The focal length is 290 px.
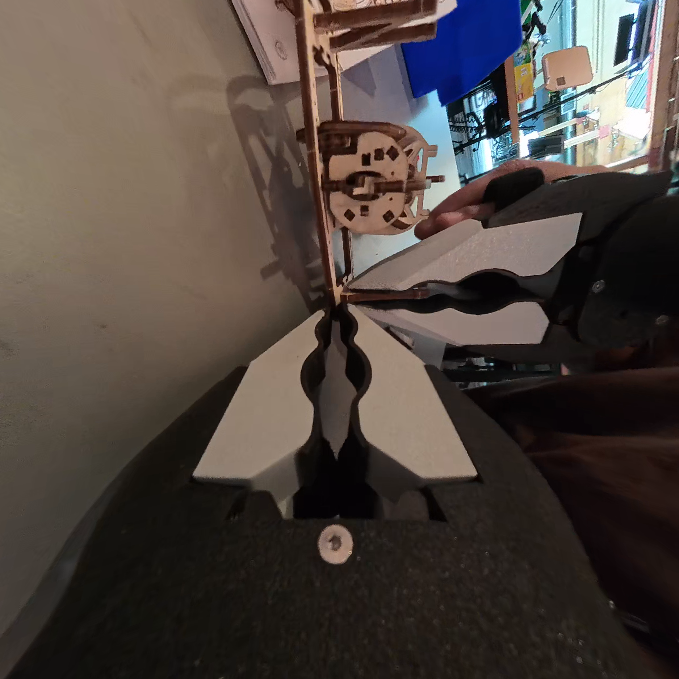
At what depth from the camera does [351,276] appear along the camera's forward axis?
0.166 m

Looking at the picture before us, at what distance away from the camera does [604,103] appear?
4.308 meters

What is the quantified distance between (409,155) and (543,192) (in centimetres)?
5.9

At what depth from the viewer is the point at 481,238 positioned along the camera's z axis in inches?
5.05

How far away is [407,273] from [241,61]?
0.112 m

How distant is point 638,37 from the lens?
1677 millimetres

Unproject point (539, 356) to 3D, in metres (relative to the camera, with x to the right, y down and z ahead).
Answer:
(0.107, 0.009, 0.157)

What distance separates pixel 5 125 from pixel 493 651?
0.431ft

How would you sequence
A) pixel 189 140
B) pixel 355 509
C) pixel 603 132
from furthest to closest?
pixel 603 132 → pixel 355 509 → pixel 189 140

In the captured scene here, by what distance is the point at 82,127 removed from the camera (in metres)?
0.075

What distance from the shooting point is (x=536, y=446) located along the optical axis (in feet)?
0.883

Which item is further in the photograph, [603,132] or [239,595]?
[603,132]

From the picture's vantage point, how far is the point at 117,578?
4.8cm

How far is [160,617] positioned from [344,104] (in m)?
0.248

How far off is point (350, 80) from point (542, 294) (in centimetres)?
19.0

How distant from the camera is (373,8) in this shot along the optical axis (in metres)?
0.100

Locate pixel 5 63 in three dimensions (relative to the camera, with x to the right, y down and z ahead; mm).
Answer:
(-74, -61, 65)

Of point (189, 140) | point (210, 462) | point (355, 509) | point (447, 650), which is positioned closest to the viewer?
point (447, 650)

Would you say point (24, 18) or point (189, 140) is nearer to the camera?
point (24, 18)

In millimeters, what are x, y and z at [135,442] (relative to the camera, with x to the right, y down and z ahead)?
(-56, 28, 79)

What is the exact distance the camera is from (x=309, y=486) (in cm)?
13.3

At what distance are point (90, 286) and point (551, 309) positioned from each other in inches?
7.39
